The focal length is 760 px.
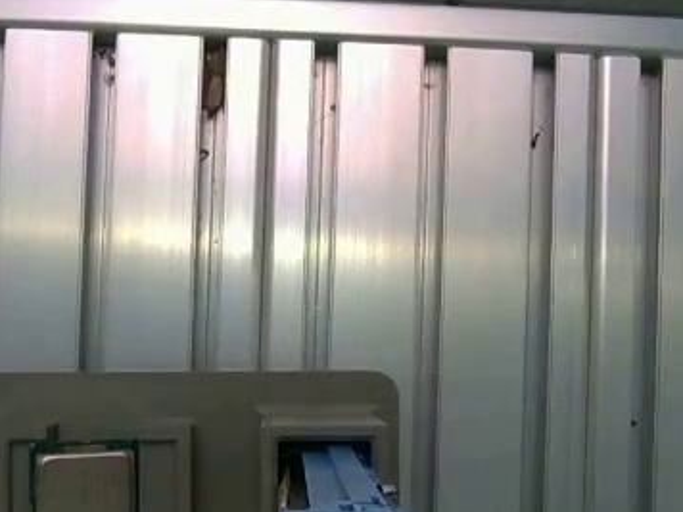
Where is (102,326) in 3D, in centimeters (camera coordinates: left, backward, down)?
(8.5, -26.6, 2.5)

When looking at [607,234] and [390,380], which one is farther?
[607,234]

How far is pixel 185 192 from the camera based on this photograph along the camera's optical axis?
27.4cm

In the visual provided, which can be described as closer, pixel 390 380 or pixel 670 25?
pixel 390 380

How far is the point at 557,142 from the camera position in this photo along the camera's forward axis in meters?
0.288

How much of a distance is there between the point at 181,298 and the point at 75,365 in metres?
0.044

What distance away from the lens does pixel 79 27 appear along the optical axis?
0.278 m

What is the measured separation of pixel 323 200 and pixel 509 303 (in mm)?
77

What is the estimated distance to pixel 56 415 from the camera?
251 mm

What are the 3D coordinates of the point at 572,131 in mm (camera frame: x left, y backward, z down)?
(-84, -289, -45)

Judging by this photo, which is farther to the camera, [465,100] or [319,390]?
[465,100]

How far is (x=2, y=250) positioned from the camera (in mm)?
266

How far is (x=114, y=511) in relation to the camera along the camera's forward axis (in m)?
0.244

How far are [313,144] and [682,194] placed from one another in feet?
0.449

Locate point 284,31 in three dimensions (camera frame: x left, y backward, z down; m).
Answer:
(0.021, -0.283, -0.081)

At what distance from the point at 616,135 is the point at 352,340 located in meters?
0.124

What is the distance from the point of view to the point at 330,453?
215 millimetres

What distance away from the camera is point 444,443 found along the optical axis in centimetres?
27.2

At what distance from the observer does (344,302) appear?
27.4cm

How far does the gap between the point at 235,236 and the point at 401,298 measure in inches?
2.52

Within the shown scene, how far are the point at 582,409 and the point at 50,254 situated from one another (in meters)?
0.200
